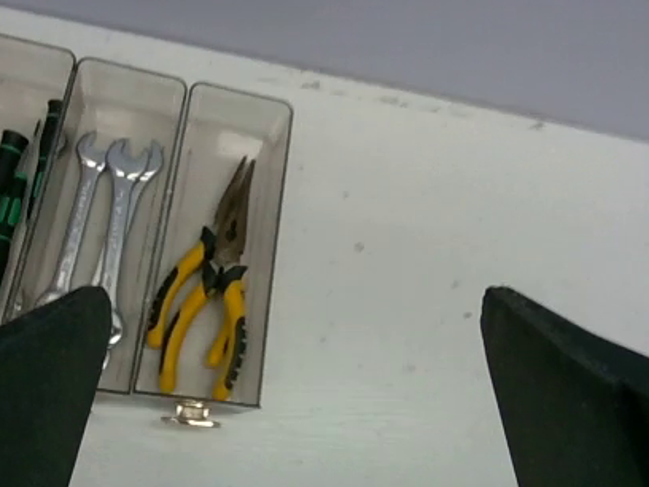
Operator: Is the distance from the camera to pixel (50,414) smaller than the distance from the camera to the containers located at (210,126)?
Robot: yep
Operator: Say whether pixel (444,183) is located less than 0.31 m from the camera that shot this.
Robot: nope
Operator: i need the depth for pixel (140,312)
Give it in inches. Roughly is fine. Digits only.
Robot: 17
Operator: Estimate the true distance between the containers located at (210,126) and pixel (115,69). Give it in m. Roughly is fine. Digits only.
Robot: 0.09
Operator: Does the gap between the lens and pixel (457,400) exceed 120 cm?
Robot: nope
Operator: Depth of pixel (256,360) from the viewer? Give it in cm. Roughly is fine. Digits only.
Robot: 43
